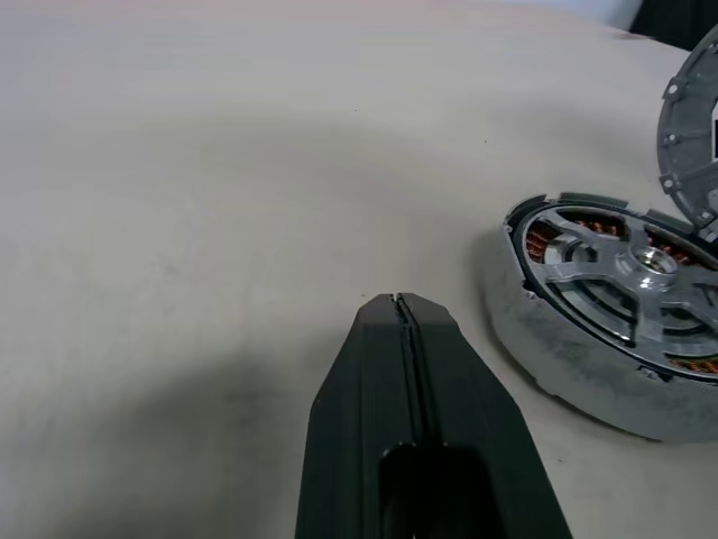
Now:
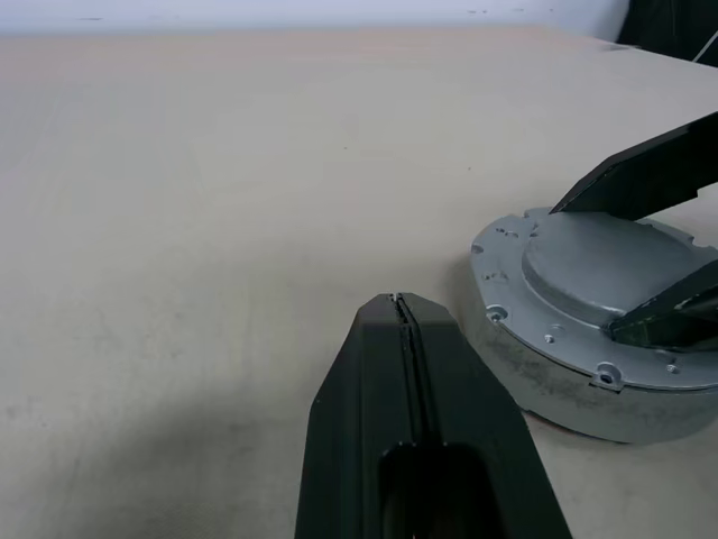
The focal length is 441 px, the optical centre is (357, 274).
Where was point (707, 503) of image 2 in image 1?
out of view
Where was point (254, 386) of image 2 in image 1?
[256, 353]
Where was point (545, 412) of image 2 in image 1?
[570, 399]
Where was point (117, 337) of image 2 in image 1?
[105, 290]
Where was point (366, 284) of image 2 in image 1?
[378, 253]
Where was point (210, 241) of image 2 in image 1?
[210, 196]
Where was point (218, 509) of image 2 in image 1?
[215, 484]
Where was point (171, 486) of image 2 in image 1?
[162, 456]
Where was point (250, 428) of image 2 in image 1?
[252, 397]
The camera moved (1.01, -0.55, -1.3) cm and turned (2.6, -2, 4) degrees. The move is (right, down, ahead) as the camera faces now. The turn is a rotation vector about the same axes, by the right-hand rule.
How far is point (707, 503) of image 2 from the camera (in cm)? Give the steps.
In image 1: out of view, so can't triangulate
Estimated depth ≈ 11.7 cm
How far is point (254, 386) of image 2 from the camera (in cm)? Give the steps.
In image 1: (256, 353)
Lens distortion: small
Without the rotation = (256, 353) rotated by (-2.6, 2, -4) degrees = (278, 380)
Parallax in x = 278 - 254 = 24 px
Pixels from centre = 278 - 357 = -79 px
Depth = (focal length * move right - pixels from centre * move ahead) / parallax = (441 * 1.01 - (-79) * (-1.3)) / 24 = (445.41 - 102.7) / 24 = 342.71 / 24 = 14.3 cm
